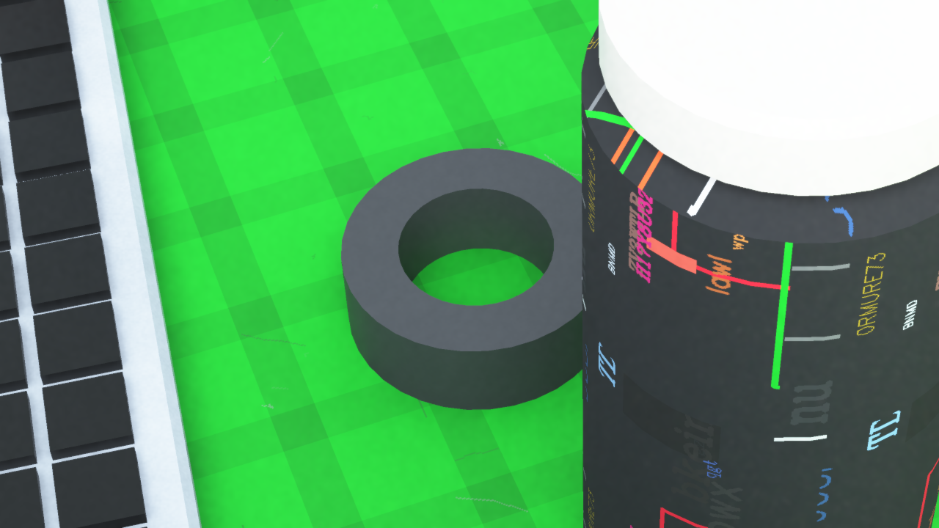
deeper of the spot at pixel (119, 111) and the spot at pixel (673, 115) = the spot at pixel (119, 111)
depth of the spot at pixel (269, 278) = 47.9 centimeters
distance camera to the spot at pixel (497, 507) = 43.7 centimeters
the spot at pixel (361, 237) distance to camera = 46.0 centimeters
